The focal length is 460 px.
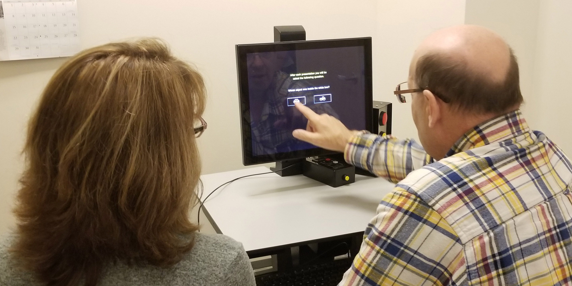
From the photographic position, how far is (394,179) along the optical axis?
5.37ft

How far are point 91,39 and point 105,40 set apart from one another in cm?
7

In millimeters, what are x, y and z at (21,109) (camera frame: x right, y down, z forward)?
(-1315, -165, 2311)

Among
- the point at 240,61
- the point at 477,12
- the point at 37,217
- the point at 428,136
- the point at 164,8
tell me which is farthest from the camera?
the point at 164,8

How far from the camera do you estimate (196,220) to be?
2.20 m

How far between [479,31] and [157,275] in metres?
0.89

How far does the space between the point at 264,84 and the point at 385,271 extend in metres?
0.83

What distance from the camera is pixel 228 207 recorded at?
159 centimetres

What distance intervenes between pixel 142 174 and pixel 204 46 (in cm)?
182

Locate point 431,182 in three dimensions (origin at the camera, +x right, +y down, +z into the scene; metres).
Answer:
(0.30, 0.08, 0.95)

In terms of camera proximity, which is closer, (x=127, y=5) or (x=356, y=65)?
(x=356, y=65)

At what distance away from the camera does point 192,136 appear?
878mm

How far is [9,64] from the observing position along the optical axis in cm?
224

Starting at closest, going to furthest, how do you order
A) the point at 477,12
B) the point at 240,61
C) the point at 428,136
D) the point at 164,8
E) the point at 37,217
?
the point at 37,217, the point at 428,136, the point at 240,61, the point at 477,12, the point at 164,8

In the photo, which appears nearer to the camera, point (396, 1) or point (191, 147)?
point (191, 147)

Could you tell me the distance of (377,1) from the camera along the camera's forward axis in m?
2.82

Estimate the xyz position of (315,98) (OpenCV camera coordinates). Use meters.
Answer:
(0.11, -0.16, 1.67)

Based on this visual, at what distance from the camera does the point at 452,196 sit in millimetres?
931

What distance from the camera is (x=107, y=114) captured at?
753 millimetres

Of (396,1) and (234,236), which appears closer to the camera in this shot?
(234,236)

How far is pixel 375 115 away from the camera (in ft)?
6.12

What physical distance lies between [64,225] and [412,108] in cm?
87

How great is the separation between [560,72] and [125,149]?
76.2 inches
